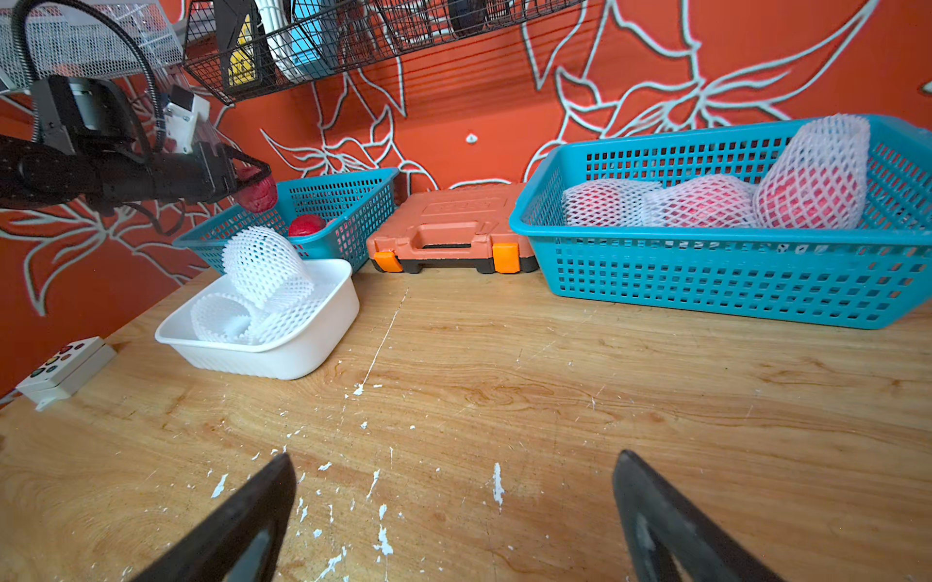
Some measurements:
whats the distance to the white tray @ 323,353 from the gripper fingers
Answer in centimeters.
Looks like 33.7 cm.
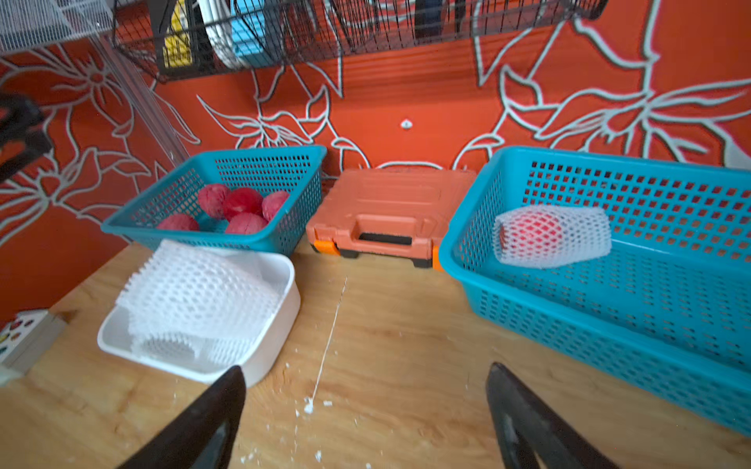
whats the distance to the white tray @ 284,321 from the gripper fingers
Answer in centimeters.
Looks like 27.5 cm.
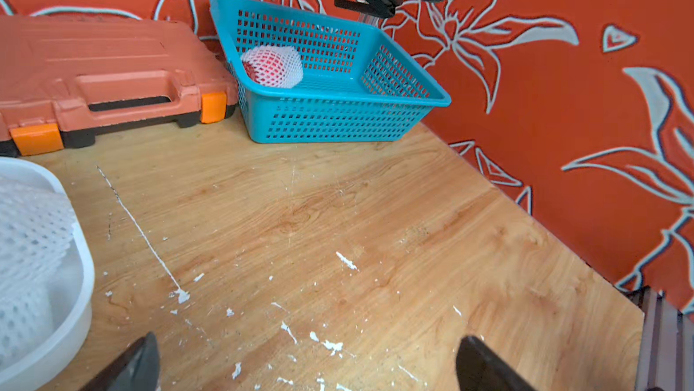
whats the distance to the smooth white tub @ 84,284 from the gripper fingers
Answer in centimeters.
Looks like 17.1 cm.
